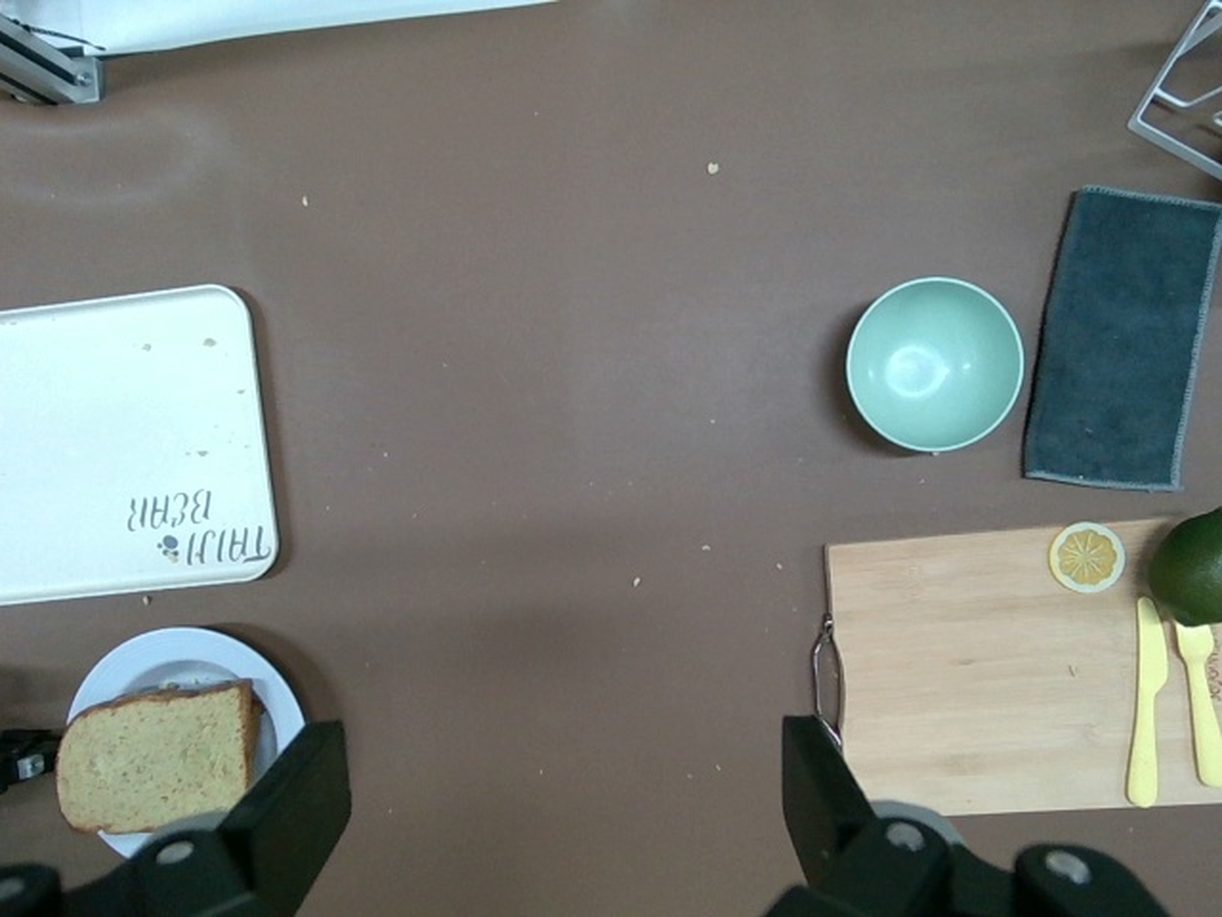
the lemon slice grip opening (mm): 60
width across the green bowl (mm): 129
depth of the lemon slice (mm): 600
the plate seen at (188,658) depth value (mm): 647
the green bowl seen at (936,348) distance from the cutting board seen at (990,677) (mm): 277
